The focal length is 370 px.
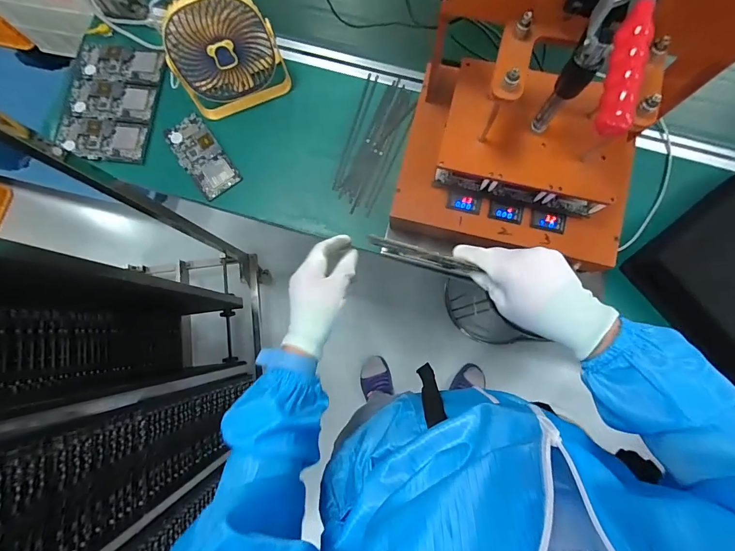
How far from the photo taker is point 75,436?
46.6 cm

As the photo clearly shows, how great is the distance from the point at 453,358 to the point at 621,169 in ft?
3.026

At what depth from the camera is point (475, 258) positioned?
0.397 m

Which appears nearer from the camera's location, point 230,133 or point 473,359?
point 230,133

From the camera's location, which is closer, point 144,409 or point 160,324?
point 144,409

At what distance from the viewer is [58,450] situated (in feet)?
1.457

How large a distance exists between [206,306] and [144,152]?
0.541m

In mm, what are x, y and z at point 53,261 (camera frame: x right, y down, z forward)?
(-623, -28, 731)

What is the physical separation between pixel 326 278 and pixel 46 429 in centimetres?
36.8

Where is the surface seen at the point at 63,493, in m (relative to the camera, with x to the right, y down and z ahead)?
(-0.361, 0.259, 0.438)

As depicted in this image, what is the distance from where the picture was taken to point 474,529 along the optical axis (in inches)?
8.61

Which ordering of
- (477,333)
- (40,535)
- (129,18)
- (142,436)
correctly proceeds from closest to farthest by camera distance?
(40,535), (142,436), (129,18), (477,333)

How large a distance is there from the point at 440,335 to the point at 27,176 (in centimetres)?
174.3

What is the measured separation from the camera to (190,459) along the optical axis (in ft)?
2.444

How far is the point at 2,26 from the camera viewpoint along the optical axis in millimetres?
1336

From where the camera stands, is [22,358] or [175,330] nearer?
[22,358]

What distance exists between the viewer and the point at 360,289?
1.276 metres

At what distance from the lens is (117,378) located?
2.725ft

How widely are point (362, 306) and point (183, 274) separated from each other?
613 mm

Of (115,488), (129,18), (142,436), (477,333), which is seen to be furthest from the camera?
(477,333)

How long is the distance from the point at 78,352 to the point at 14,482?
421mm

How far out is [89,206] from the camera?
1660mm

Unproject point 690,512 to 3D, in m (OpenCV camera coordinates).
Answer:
(0.203, 0.150, 0.232)
